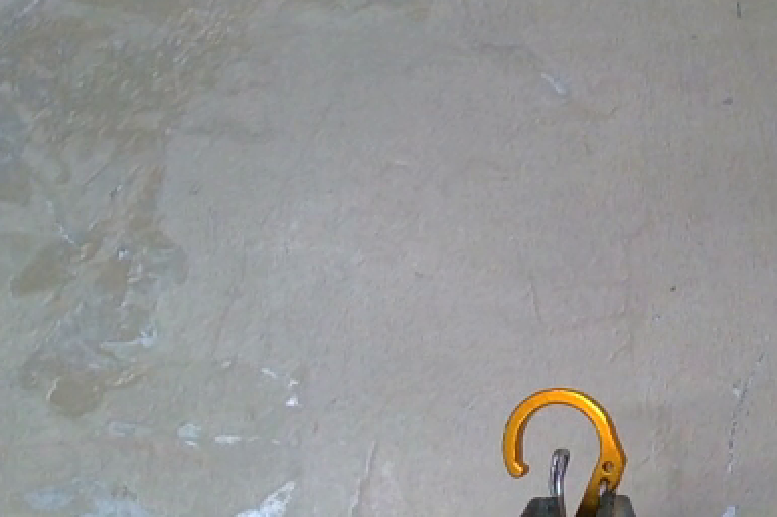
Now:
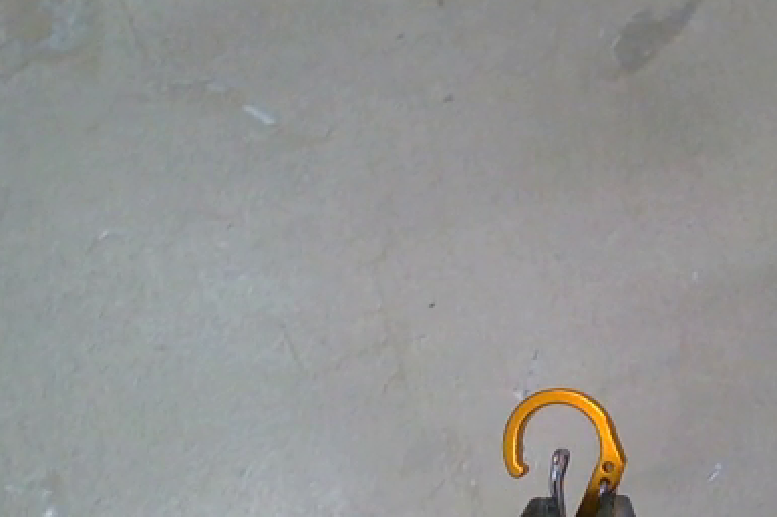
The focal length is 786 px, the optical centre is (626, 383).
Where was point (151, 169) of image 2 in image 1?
[450, 114]
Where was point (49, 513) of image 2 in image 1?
[291, 402]
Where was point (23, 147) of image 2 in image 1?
[347, 75]
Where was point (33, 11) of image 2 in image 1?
out of view
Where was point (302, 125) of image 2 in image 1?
[590, 100]
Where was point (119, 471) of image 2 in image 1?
[359, 378]
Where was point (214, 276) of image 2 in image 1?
[482, 220]
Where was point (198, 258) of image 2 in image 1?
[472, 201]
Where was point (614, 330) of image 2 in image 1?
out of view
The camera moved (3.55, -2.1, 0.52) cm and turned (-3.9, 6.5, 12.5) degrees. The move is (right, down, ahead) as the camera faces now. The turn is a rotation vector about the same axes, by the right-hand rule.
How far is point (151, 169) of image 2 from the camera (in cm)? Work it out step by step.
Same point in image 1: (450, 114)
Lens distortion: small
Without the rotation = (450, 114) rotated by (3.9, -6.5, -12.5) degrees = (284, 100)
Parallax in x = 284 - 151 = 133 px
Pixels from centre = 284 - 626 = -342 px
Depth = (focal length * move right - pixels from centre * move ahead) / parallax = (786 * 3.55 - (-342) * 0.52) / 133 = (2790.3 - (-177.84)) / 133 = 2968.14 / 133 = 22.3 cm
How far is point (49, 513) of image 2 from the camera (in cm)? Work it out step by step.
Same point in image 1: (291, 402)
Lens distortion: too large to triangulate
Depth by eye ≈ 20.8 cm
